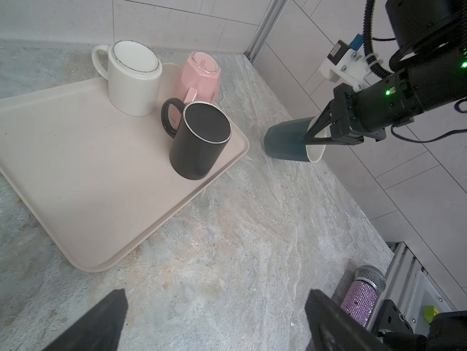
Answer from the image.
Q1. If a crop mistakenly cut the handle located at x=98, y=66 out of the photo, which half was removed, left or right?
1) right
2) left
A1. 2

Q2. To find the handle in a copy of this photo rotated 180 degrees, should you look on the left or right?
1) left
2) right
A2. 2

